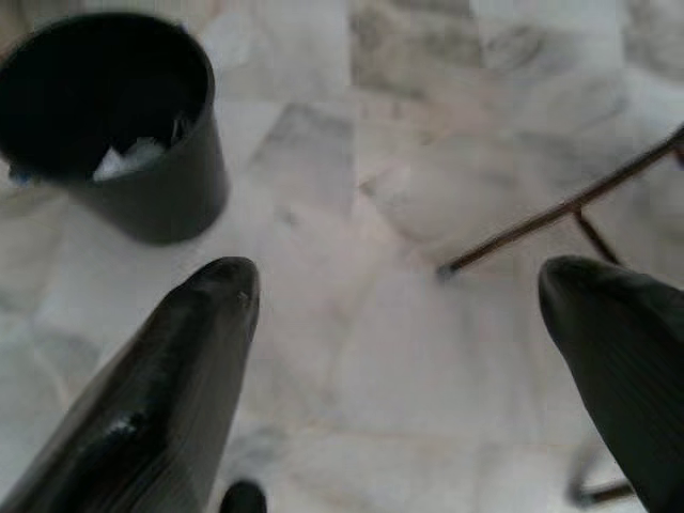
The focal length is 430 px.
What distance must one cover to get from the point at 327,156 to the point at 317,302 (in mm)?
310

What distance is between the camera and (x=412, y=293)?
813 millimetres

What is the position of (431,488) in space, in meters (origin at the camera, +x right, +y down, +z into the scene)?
(0.151, 0.390, 0.704)

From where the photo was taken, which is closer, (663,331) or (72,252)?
(663,331)

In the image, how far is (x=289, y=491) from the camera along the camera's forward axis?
688 mm

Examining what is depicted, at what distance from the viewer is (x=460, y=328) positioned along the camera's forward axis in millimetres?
809

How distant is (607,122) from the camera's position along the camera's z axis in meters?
0.928

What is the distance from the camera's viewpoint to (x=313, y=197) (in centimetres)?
87.0

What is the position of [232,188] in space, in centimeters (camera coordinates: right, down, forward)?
(-21.6, -12.7, 87.1)

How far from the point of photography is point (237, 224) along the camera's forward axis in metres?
0.848

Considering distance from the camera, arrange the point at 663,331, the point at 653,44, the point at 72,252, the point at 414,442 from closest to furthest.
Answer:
the point at 663,331, the point at 414,442, the point at 72,252, the point at 653,44

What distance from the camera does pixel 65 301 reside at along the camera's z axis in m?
0.816

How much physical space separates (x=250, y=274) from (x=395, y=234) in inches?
30.22

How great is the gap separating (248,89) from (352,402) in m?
0.682

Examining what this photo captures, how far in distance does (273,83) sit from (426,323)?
0.607 metres

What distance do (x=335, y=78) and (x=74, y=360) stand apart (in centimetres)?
76.5

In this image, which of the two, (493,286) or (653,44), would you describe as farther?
(653,44)

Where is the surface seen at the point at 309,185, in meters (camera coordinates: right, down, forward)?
(-0.061, -0.135, 0.878)

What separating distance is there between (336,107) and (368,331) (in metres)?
0.486

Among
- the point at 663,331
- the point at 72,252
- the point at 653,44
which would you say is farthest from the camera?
the point at 653,44

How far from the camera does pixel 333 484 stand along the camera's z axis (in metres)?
0.697

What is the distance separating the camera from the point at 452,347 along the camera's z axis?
796 millimetres

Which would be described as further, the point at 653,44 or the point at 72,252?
the point at 653,44
